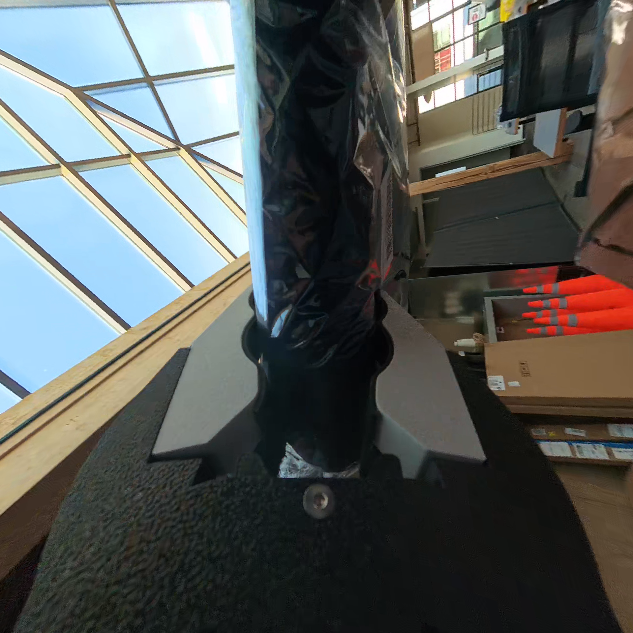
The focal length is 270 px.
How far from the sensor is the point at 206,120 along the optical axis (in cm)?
427.4

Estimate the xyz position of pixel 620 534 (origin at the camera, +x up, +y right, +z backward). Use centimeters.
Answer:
(-129.7, 181.4, -158.2)

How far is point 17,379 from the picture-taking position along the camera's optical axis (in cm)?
212.6

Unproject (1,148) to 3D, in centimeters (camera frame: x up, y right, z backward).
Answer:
(173.2, -325.1, -274.4)

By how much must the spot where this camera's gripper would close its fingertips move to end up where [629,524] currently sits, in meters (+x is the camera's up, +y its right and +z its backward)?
(-1.269, 1.889, -1.450)

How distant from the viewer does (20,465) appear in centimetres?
130.7

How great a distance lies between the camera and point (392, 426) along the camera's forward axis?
0.068 metres

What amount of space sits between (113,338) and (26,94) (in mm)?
3155

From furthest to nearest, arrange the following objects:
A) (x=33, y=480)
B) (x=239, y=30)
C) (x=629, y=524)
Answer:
(x=629, y=524)
(x=33, y=480)
(x=239, y=30)

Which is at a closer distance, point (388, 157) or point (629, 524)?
point (388, 157)

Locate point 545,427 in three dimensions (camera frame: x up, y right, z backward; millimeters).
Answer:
(-862, 1777, -2065)

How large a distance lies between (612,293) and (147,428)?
3.571 metres

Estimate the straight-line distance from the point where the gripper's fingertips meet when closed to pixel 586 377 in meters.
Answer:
2.599

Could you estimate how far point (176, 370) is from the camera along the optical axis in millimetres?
83

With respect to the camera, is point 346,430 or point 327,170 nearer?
point 327,170

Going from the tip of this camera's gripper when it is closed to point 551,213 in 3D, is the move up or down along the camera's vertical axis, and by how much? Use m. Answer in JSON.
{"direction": "up", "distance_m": 1.459}

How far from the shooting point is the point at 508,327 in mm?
3208

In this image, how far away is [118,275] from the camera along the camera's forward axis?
2940 millimetres

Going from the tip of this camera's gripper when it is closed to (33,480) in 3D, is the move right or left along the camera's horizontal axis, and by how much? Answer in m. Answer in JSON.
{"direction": "left", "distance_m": 1.261}

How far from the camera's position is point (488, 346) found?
249.1 cm

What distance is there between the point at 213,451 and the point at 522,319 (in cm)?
396.5

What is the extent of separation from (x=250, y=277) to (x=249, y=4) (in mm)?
2796

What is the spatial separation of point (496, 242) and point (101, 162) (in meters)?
5.182

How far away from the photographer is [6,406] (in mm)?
2026

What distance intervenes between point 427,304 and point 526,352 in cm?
166.3

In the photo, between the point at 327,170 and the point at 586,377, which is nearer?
the point at 327,170

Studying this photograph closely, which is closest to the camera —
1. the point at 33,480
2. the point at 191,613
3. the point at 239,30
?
the point at 191,613
